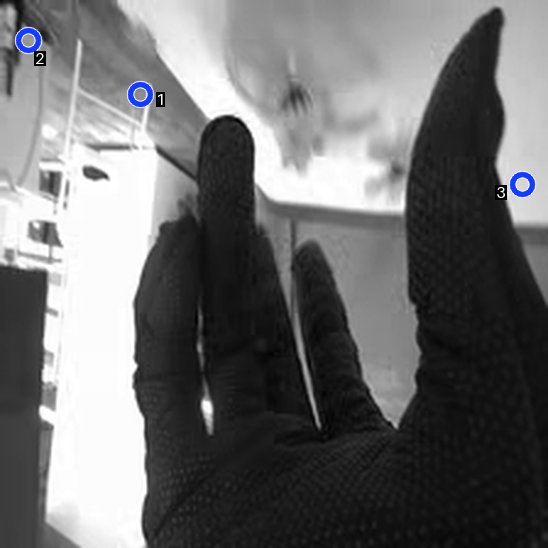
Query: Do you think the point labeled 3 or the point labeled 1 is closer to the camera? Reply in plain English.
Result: Comparing the point labeled 3 with the point labeled 1, the nearer to the camera is the point labeled 3.
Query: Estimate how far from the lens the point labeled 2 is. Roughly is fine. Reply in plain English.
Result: The distance between the camera and the point labeled 2 comes out to 161cm.
